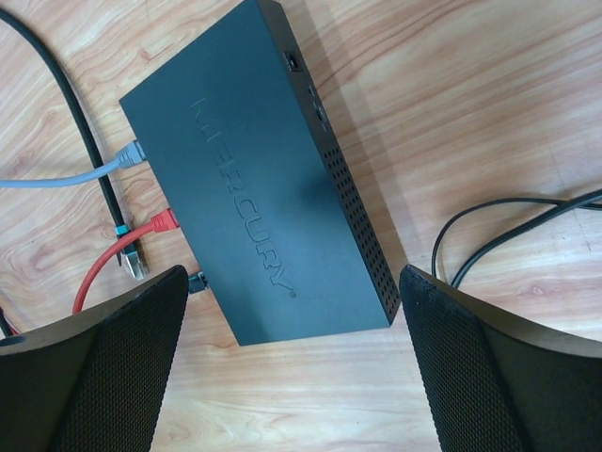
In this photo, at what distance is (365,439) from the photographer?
0.775 ft

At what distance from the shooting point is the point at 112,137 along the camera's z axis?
24.7cm

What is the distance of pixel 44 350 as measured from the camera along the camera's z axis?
0.066 m

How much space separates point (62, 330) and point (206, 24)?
0.166 m

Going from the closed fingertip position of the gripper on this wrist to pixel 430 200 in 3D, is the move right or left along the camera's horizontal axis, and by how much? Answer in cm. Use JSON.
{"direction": "right", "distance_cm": 6.3}

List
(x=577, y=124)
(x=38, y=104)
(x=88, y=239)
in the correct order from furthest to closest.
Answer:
(x=88, y=239), (x=38, y=104), (x=577, y=124)

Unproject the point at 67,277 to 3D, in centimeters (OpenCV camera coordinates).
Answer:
(-21.2, 4.9, 33.4)

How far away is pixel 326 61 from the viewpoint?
0.168 meters

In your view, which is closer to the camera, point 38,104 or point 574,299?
point 574,299

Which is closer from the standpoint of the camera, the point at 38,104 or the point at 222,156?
the point at 222,156

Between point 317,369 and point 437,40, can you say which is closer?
point 437,40

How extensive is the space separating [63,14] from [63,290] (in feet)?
0.787

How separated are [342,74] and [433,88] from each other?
4.1 cm

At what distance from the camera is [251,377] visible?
0.266 metres

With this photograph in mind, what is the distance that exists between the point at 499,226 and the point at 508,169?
0.025 metres

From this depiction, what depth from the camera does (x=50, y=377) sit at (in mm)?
66

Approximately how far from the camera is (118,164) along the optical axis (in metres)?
0.227

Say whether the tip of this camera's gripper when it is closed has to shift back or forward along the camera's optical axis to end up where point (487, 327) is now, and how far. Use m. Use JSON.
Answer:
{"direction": "back", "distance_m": 0.065}

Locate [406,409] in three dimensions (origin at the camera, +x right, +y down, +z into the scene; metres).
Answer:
(0.065, 0.109, 0.213)

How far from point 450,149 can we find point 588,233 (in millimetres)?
64

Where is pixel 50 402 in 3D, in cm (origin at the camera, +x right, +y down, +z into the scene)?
(-4.5, 3.3, 6.6)

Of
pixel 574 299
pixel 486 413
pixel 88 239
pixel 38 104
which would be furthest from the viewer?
pixel 88 239

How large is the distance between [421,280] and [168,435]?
0.333 metres

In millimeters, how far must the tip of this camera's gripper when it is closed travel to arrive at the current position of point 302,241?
31

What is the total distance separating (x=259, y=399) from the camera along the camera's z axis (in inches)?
10.64

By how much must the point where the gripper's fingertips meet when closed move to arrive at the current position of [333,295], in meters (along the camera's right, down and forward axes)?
(0.019, 0.015, 0.031)

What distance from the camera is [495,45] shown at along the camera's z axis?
138 mm
